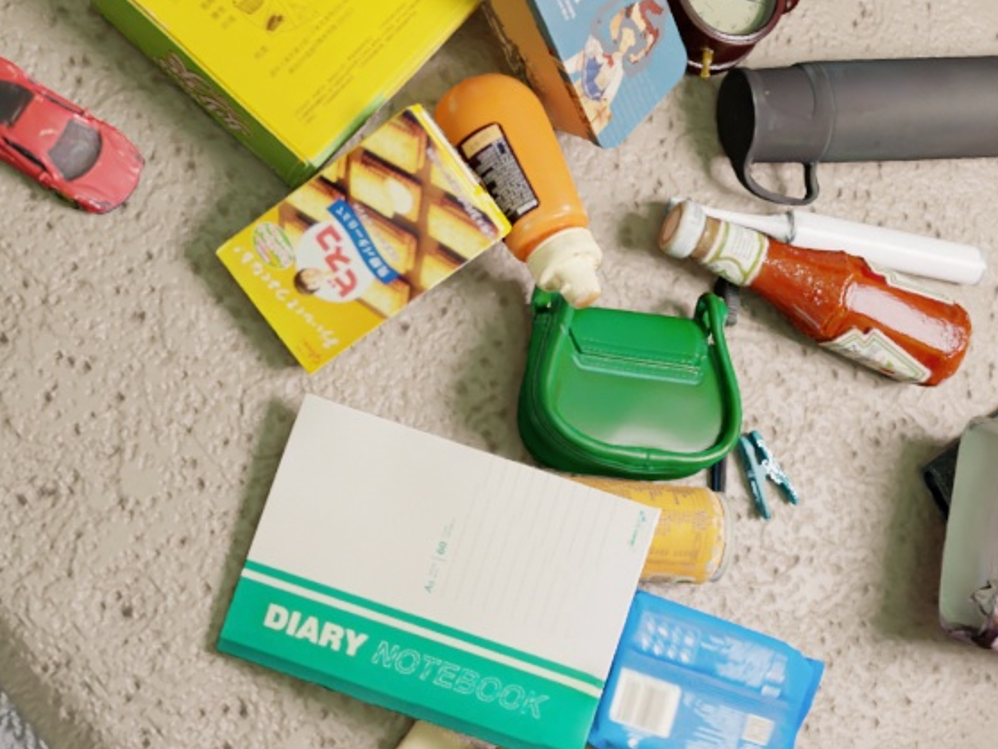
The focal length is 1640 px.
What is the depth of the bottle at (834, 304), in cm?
101.4
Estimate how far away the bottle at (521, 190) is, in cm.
93.5
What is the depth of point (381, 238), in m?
0.89
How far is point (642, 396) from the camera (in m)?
0.93
